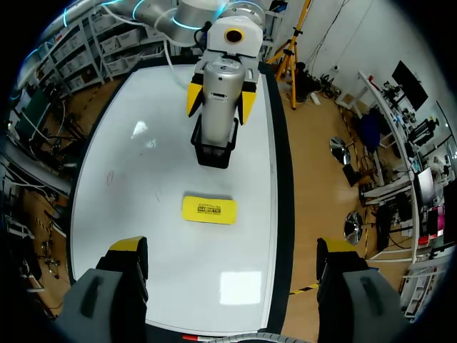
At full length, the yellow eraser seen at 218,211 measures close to 11 centimeters.
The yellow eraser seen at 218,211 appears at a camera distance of 29 centimeters.
